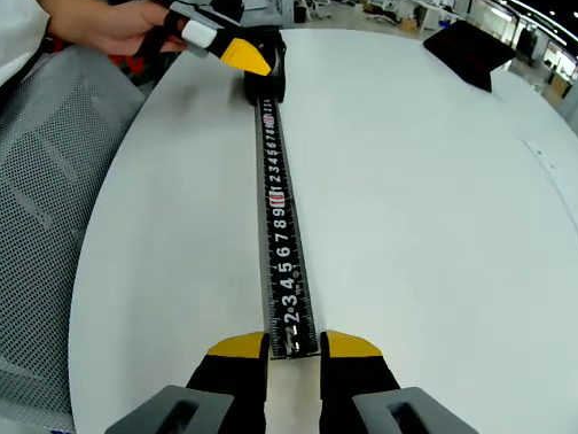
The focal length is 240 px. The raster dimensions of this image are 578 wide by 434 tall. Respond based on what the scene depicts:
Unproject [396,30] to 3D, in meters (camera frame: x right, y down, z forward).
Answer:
(1.671, -2.926, 2.697)

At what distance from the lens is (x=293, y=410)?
105mm

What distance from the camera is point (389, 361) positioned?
11.9 centimetres

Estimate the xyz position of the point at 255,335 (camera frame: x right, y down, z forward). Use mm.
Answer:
(-15, 51, 94)

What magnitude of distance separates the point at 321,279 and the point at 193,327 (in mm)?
88

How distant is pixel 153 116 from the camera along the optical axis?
0.262 metres

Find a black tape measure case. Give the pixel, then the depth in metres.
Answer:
(267, 86), 0.232 metres

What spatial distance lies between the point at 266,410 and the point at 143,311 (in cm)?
10.2

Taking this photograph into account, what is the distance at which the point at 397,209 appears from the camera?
0.175 metres

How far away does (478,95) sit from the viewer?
0.970 ft

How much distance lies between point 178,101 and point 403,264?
0.320 m

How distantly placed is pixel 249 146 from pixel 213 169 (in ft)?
0.131

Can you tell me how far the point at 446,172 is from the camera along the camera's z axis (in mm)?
195

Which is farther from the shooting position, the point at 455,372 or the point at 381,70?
the point at 381,70

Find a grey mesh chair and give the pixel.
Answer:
(17, 231)

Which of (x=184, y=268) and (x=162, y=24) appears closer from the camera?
(x=184, y=268)

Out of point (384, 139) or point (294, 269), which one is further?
point (384, 139)

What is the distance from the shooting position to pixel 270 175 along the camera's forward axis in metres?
0.182

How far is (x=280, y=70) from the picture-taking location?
22.5cm
